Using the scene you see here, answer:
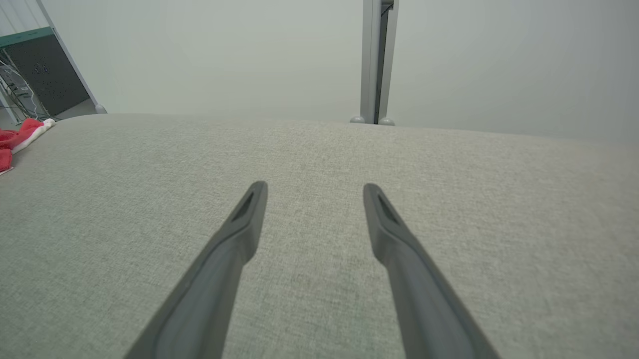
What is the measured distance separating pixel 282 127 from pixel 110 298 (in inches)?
9.77

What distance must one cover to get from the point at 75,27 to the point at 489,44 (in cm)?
109.9

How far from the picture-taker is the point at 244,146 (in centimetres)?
27.8

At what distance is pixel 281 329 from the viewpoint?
12.2cm

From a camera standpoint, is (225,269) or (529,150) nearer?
(225,269)

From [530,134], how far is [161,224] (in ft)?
2.19

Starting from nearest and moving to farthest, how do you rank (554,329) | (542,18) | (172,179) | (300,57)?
(554,329) → (172,179) → (542,18) → (300,57)

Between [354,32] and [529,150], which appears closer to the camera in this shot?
[529,150]

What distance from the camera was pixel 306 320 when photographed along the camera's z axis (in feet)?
0.41

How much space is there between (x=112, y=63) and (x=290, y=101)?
1.966 ft

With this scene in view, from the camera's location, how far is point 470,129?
1.772 feet

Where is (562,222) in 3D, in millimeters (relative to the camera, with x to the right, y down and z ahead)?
(169, 31, 162)

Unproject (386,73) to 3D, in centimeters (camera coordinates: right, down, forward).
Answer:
(14.8, -22.7, 52.8)

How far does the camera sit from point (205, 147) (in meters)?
0.28

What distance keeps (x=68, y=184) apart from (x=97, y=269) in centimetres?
14.8

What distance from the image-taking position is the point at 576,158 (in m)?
0.23

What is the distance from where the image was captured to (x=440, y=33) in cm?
45.4

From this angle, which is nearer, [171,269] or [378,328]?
[378,328]

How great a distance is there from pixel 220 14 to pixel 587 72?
751 mm

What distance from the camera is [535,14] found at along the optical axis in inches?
15.46

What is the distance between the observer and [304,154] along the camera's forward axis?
0.25 meters

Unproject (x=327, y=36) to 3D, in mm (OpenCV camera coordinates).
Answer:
(18, -301, 518)

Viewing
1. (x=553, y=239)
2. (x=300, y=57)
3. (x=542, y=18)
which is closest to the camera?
(x=553, y=239)
